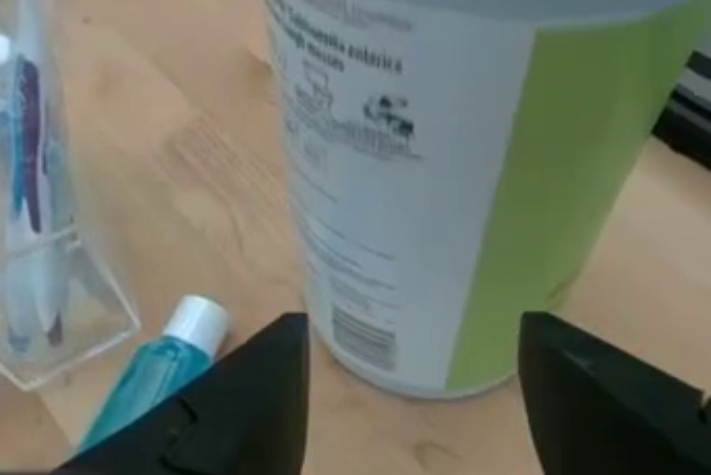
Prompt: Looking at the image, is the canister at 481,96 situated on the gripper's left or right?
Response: Right

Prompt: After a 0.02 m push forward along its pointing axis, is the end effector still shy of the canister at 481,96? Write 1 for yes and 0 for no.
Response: 1

